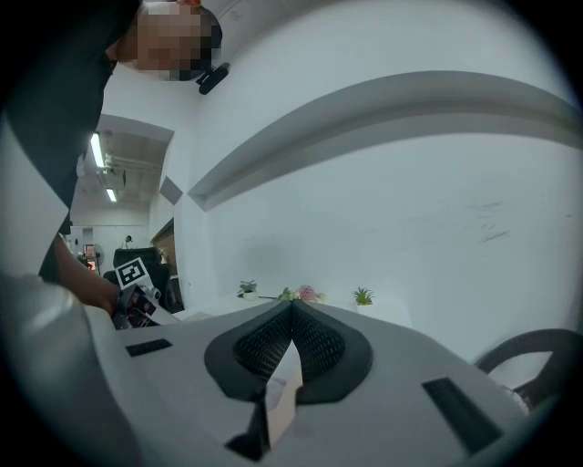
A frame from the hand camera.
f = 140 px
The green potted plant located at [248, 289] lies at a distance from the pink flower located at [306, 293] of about 0.298 meters.
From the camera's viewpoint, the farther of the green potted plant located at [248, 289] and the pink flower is the green potted plant.
